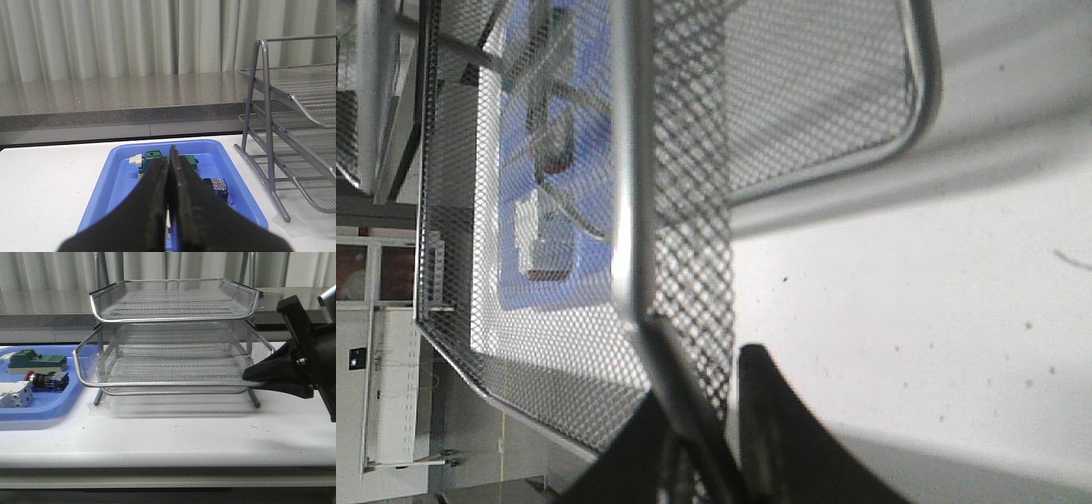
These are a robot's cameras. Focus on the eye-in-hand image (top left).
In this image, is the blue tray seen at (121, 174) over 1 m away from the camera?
nope

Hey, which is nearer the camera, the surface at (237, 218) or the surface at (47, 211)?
the surface at (237, 218)

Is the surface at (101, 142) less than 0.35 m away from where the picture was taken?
nope

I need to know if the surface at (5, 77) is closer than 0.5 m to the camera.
nope

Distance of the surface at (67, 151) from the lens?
0.691 m

